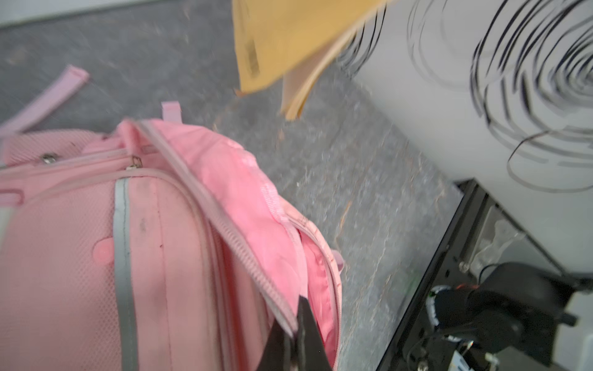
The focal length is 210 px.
Checking: how far is the surface at 267,296 from the surface at 207,40 in inches? Just the number. 19.5
What's the distance from my viewpoint to the surface at 370,207 in inches? Just the number. 14.8
how far is it the surface at 410,85 to the surface at 370,207
Use inches. Just the number. 11.7
What's the depth to the surface at 108,308 in inches? Just the number. 6.2
How much distance separates the camera from the surface at 207,40 in inches? Just the number. 16.6
Seen from the camera, which is farther off, the surface at 267,296 or the surface at 410,85? surface at 410,85
Let me check the distance from the surface at 108,308 to the surface at 352,106. Use inches. Just the number. 19.0
